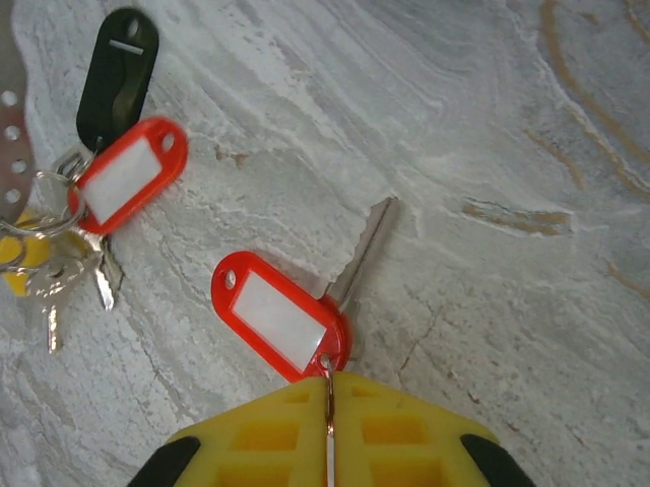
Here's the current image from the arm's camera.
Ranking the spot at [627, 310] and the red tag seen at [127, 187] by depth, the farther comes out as the red tag seen at [127, 187].
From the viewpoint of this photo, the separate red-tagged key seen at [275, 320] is 11.1 cm away.
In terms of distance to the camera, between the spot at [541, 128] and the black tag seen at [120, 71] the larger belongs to the black tag seen at [120, 71].
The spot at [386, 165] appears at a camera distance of 10.4 cm.
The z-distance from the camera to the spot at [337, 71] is 10.8 cm.
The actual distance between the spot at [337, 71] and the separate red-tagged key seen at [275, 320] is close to 7.1 cm.
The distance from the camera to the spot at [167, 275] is 12.9 cm.
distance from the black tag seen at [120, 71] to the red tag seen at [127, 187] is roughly 3.9 cm
